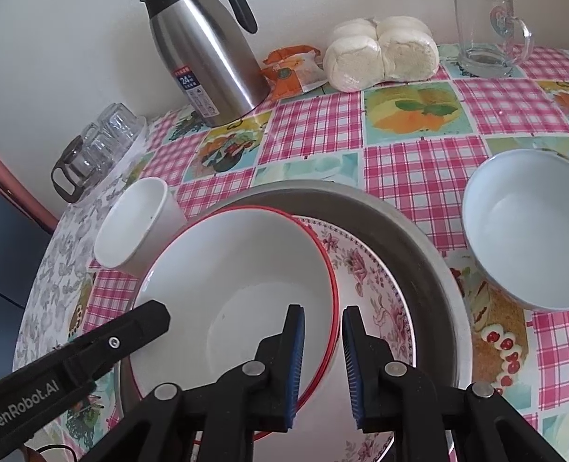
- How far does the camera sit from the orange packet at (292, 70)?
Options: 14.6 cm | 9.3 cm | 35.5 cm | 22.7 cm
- 35.5 cm
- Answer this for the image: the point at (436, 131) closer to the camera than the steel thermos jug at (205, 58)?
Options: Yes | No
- Yes
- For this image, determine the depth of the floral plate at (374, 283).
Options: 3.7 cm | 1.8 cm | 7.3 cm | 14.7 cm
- 14.7 cm
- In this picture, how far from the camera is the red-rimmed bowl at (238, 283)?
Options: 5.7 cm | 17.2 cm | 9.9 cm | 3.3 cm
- 17.2 cm
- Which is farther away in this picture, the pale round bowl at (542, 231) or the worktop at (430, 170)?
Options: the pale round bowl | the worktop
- the worktop
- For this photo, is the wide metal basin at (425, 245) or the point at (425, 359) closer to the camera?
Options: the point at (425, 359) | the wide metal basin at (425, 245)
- the point at (425, 359)
